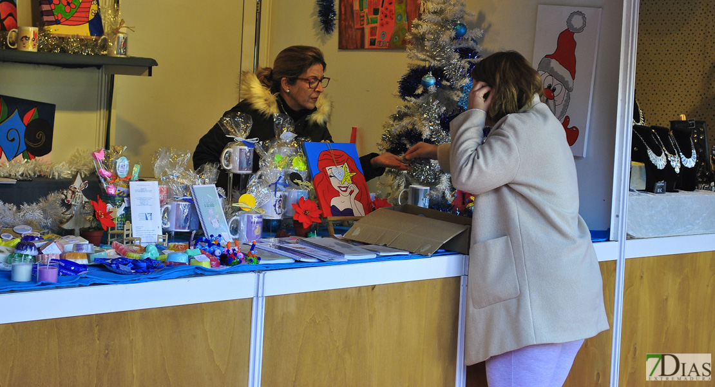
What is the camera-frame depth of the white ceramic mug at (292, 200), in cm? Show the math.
Edge pixels: (291, 189), (291, 217)
Physical span across the view ≈ 10.0 cm
Apparent span = 217 - 189 = 28 px
Focal length ≈ 1460 px
Distance from the camera = focal length · physical span / apparent span = 1460 · 10.0 / 28 = 521.4 cm
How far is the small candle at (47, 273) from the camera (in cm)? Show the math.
Edge pixels: (37, 272), (58, 272)
Physical span across the view ≈ 6.2 cm
Apparent span = 58 - 37 = 21 px
Distance from the camera = focal length · physical span / apparent span = 1460 · 6.2 / 21 = 431.0 cm
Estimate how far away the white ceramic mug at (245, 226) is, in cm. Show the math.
Edge pixels: (227, 226), (262, 226)
Physical span across the view ≈ 11.8 cm
Apparent span = 262 - 227 = 35 px
Distance from the camera = focal length · physical span / apparent span = 1460 · 11.8 / 35 = 492.2 cm
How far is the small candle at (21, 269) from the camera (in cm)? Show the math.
Edge pixels: (20, 257), (20, 281)
Physical span across the view ≈ 7.1 cm
Apparent span = 281 - 257 = 24 px
Distance from the camera = focal length · physical span / apparent span = 1460 · 7.1 / 24 = 431.9 cm
